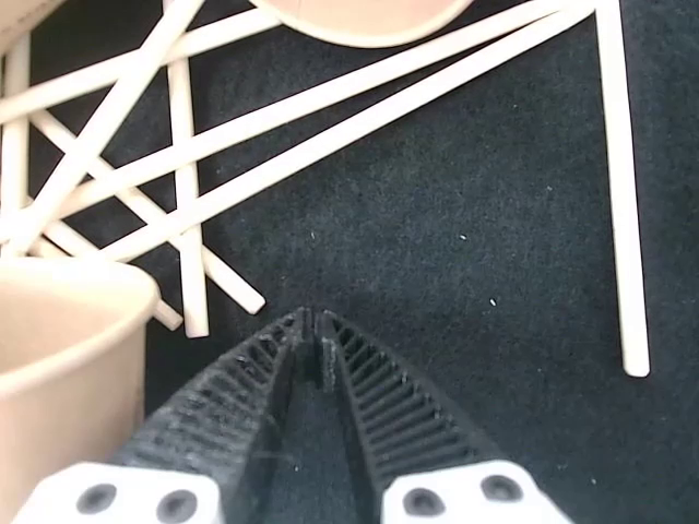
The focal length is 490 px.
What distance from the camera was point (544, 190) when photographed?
14.2 centimetres

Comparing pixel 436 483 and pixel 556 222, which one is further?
pixel 556 222

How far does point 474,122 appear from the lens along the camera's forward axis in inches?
5.66

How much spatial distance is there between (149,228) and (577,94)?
0.422 ft

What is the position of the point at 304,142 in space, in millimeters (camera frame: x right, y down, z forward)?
(-11, -33, 144)

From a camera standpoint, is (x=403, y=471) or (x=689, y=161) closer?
(x=403, y=471)

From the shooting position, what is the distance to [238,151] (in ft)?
0.482

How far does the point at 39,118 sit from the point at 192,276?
0.068 metres

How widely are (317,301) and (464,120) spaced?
2.67 inches

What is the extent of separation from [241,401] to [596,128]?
4.75 inches

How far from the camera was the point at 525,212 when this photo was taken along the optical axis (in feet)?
0.464

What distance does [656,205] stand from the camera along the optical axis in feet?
0.456

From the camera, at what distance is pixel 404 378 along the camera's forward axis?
0.105m

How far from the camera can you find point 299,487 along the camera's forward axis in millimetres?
139

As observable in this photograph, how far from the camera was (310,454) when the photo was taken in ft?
0.455

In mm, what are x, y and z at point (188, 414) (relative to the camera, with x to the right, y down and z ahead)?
(-30, 30, 95)

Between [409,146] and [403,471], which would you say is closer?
[403,471]

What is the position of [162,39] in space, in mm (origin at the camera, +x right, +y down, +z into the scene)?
(-52, -62, 144)

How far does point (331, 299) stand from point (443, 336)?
34mm

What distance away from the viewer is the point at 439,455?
8.6 cm

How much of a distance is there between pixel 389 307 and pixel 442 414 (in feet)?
0.168
